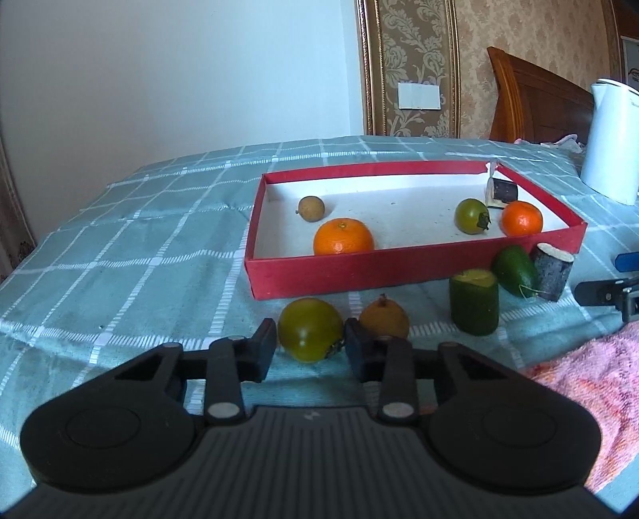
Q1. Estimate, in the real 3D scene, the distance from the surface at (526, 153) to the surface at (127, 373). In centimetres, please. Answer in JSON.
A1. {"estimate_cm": 83.0}

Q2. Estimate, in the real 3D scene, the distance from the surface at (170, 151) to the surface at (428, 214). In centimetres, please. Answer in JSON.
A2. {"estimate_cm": 80.5}

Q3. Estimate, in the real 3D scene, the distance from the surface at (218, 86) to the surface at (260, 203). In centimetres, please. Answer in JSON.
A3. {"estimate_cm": 68.6}

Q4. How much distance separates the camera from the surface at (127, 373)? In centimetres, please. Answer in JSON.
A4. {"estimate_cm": 7.3}

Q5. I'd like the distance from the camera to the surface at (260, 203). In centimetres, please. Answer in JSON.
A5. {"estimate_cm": 28.9}

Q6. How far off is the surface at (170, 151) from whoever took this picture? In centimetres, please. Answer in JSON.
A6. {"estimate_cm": 80.9}

